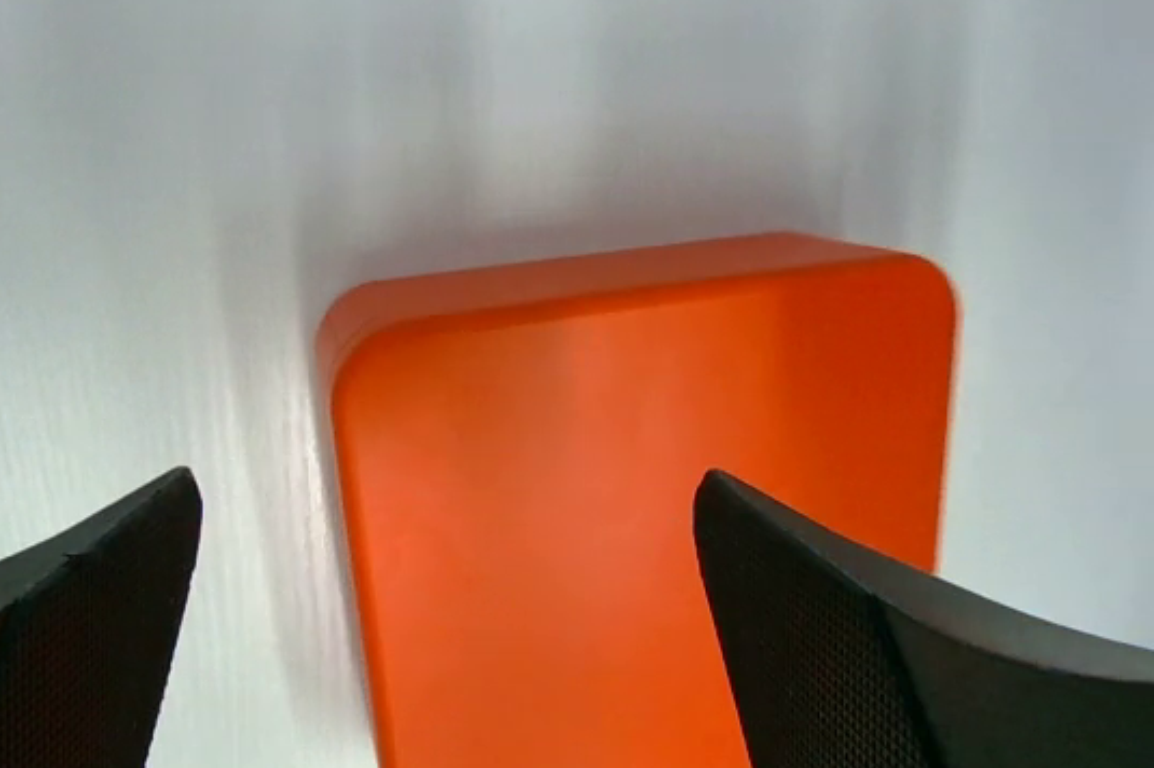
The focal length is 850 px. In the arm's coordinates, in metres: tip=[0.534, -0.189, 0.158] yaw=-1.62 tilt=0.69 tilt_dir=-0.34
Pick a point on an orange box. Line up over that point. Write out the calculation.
Orange box: pixel (533, 415)
Going straight down, the gripper lands at: (388, 406)
Offset right in the picture ≈ 0.037 m
Offset up in the picture ≈ -0.004 m
Picture right, in the arm's axes = (cos(yaw), sin(yaw)) = (cos(-1.62), sin(-1.62)) = (-0.049, -0.999)
Picture up, in the arm's axes = (-sin(yaw), cos(yaw)) = (0.999, -0.049)
Move = offset right × picture right + offset up × picture up = 0.037 × (-0.049, -0.999) + (-0.004) × (0.999, -0.049) = (-0.006, -0.037) m
Target = tip + move = (0.534, -0.189) + (-0.006, -0.037) = (0.528, -0.226) m
Distance to move = √((-0.006)² + (-0.037)²) = 0.037 m
Already lined up (within 0.02 m)? 0.037 ≥ 0.02, so no
